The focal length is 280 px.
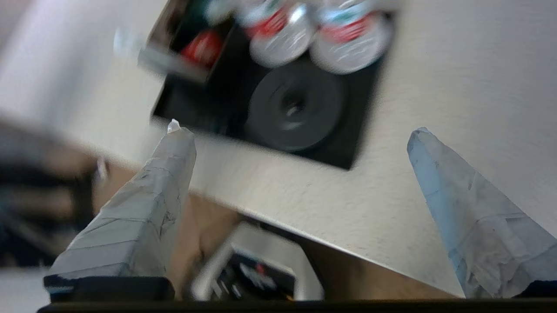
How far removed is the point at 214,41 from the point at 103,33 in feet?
1.13

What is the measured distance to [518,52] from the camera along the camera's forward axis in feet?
1.09

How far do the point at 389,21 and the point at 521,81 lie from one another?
0.18 m

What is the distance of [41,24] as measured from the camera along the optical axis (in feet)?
2.23

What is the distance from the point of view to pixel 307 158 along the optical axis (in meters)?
0.39

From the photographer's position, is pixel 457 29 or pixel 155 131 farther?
pixel 155 131

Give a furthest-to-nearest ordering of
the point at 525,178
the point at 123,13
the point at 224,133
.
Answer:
1. the point at 123,13
2. the point at 224,133
3. the point at 525,178

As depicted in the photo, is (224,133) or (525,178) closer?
(525,178)

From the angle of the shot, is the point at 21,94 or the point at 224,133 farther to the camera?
the point at 21,94

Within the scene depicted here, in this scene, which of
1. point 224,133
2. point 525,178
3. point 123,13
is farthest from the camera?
point 123,13

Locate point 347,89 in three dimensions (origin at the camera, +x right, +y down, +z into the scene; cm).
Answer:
(9.6, -9.6, 39.5)

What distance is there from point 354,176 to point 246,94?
211mm

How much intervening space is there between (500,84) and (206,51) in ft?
1.30

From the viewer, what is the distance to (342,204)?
0.36 metres

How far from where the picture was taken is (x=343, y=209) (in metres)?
0.35

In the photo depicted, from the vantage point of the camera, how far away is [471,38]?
0.36m

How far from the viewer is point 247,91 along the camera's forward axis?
444 millimetres

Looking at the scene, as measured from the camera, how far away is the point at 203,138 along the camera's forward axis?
455 millimetres

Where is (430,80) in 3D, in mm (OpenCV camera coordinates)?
(196, -100, 361)

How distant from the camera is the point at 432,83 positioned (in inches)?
14.13

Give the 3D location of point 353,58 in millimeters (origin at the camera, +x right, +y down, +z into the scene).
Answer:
(102, -139, 388)

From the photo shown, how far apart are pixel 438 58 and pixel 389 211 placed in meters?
0.21

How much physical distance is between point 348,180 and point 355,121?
0.270ft
